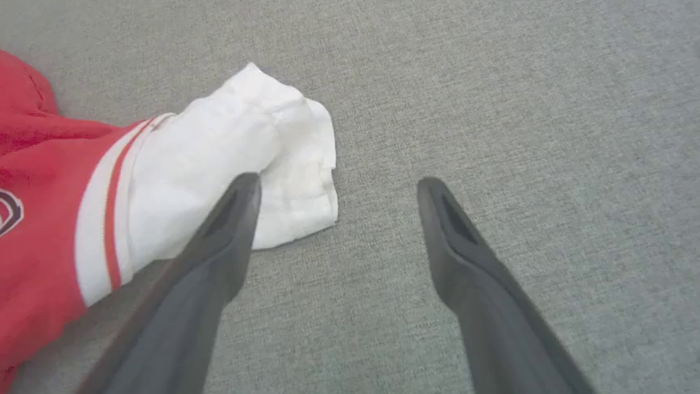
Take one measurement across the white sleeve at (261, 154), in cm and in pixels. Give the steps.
True size ≈ 8.7 cm
Endpoints: (131, 177), (333, 143)
Apparent size = √((333 - 131)² + (177 - 143)²) = 205 px
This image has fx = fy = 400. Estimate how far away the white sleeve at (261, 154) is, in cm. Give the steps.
Depth = focal length × true size / apparent size = 400 × 8.7 / 205 = 17.0 cm
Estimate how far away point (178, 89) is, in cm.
22.5
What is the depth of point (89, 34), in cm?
27.4
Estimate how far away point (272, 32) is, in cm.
23.4
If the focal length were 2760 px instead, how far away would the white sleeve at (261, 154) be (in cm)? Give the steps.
Depth = focal length × true size / apparent size = 2760 × 8.7 / 205 = 117.1 cm
